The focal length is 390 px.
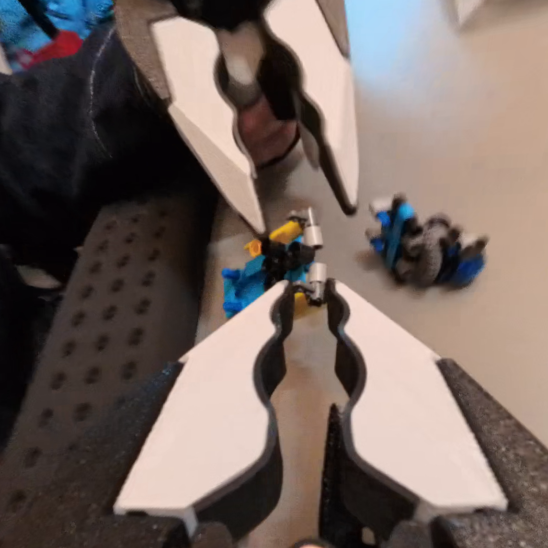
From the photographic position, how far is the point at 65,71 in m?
0.331

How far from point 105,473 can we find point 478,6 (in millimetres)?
414

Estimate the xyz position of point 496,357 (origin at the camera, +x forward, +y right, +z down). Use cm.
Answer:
(16.2, 10.3, 3.9)

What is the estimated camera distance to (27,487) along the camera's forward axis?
195 millimetres

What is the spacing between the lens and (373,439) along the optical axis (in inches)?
2.72

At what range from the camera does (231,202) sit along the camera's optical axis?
160 millimetres

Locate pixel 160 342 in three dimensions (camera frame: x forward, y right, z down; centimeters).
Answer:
(22.9, -6.4, 4.2)

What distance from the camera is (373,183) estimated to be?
263 millimetres

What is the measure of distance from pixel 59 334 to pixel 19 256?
23.8cm

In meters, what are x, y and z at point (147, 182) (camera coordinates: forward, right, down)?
(0.334, -0.097, -0.068)

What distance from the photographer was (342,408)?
17.8cm

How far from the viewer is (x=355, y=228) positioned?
0.804ft

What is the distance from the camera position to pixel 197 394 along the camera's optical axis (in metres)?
0.084

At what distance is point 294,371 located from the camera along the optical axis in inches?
7.97
